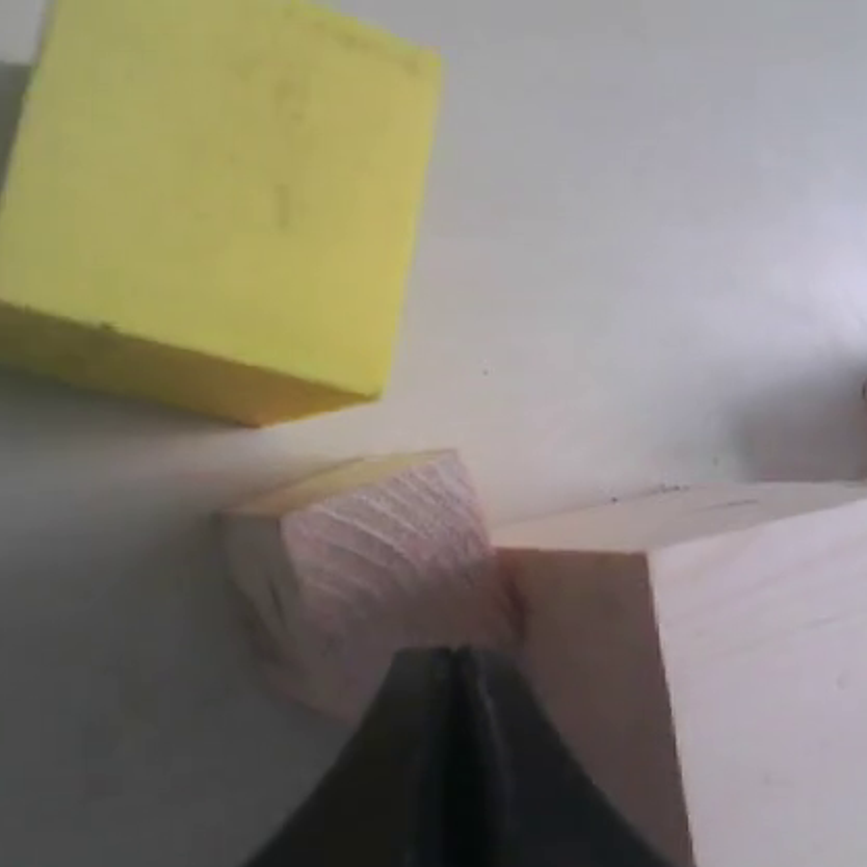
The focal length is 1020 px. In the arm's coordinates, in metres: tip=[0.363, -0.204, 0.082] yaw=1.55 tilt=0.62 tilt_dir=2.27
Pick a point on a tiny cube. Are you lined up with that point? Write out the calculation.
Tiny cube: at (364, 572)
Going straight down, the gripper lands at: (271, 643)
Gap right in the image ≈ 0.012 m
Gap up in the image ≈ 0.013 m
Image right, in the arm's axes = (cos(yaw), sin(yaw)) = (cos(1.55), sin(1.55)) = (0.021, 1.000)
Image up, in the arm's axes = (-sin(yaw), cos(yaw)) = (-1.000, 0.021)
Move = gap right · image right + gap up · image up = 0.012 · (0.021, 1.000) + 0.013 · (-1.000, 0.021) = (-0.013, 0.012) m
Goal = tip + move = (0.363, -0.204) + (-0.013, 0.012) = (0.350, -0.192) m
Length of the move = √((-0.013)² + 0.012²) = 0.018 m
Lined up (within 0.02 m)? 0.018 < 0.02, so yes
